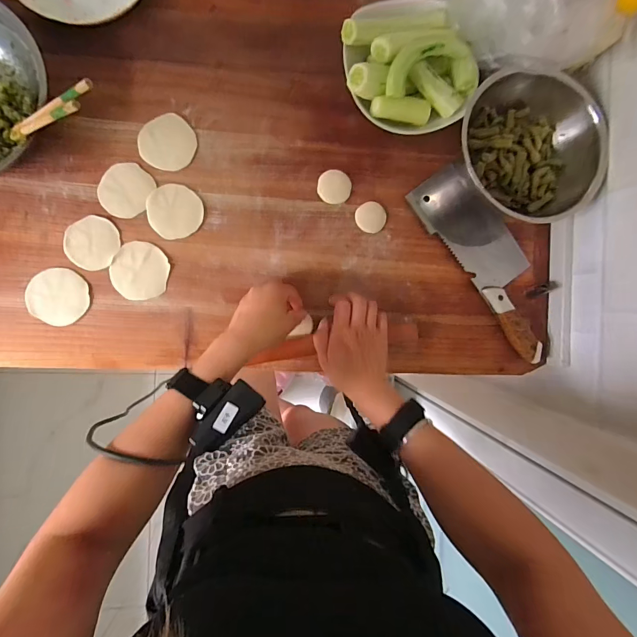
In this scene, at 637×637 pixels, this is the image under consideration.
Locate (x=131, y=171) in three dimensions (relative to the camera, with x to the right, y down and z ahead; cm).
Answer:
(-24.4, -19.2, 45.0)

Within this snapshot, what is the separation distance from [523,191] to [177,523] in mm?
603

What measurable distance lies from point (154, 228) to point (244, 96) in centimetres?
21.8

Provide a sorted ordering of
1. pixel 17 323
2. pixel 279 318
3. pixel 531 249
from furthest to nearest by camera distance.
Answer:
pixel 531 249 > pixel 17 323 > pixel 279 318

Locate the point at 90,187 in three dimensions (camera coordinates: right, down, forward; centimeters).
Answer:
(-29.6, -17.1, 44.6)

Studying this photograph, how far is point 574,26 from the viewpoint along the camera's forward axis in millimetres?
395

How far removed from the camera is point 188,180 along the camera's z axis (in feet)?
1.53

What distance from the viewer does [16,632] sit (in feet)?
0.69

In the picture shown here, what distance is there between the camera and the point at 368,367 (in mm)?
459

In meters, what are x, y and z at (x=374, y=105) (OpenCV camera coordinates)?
(0.070, -0.272, 0.447)

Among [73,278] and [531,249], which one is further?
[531,249]

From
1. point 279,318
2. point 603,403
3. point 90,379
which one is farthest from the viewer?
point 90,379

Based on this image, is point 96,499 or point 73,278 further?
point 73,278

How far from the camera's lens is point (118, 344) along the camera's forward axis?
0.47 meters

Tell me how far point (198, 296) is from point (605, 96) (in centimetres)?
60.7

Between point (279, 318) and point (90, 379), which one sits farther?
point (90, 379)

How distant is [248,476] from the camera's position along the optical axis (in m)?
0.41

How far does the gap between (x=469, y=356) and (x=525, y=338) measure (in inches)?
3.16

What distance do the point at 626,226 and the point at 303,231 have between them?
0.41 metres

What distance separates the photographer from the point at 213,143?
1.536 ft

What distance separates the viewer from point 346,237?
50.7 centimetres

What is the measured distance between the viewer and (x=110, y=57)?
0.43m

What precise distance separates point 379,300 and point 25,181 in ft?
1.61
